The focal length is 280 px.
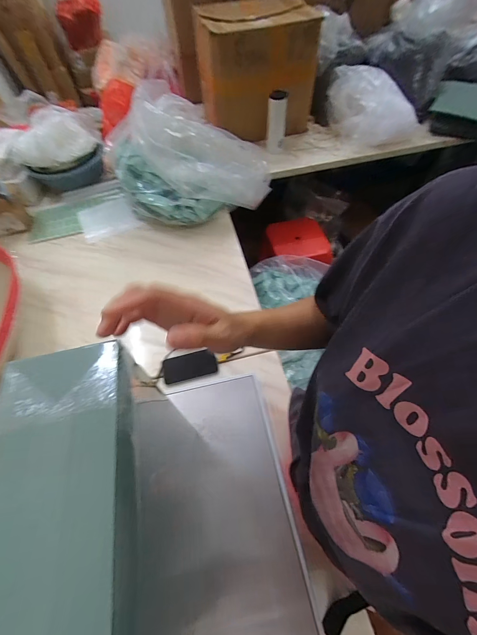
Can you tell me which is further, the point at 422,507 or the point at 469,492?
the point at 422,507

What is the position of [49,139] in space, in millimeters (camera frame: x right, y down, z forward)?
(-637, -601, 957)

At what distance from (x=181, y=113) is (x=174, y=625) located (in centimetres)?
125.2

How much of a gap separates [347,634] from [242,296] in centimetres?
73.6

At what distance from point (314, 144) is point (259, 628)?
156.9 centimetres

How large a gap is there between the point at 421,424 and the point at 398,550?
10.4cm

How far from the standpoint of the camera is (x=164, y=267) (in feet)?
3.103

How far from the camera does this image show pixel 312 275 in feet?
3.445

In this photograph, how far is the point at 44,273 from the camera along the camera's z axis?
37.18 inches

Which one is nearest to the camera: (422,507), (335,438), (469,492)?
(469,492)

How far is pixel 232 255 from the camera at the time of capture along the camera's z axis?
37.97 inches

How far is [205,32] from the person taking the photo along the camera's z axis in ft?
3.206

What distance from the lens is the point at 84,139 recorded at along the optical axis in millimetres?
1064

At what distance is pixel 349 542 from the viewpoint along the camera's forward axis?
291mm

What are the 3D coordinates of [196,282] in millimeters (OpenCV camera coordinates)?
(-133, -113, 905)

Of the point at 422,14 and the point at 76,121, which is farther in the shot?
the point at 422,14

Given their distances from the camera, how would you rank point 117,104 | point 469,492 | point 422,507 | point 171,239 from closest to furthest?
point 469,492 < point 422,507 < point 171,239 < point 117,104

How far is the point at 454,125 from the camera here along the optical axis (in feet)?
4.230

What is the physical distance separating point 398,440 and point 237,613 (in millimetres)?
371

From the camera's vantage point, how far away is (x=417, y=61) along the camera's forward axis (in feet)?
4.214

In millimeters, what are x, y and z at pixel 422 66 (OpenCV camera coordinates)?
(836, -1139, 1289)

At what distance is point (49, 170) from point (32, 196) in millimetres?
176
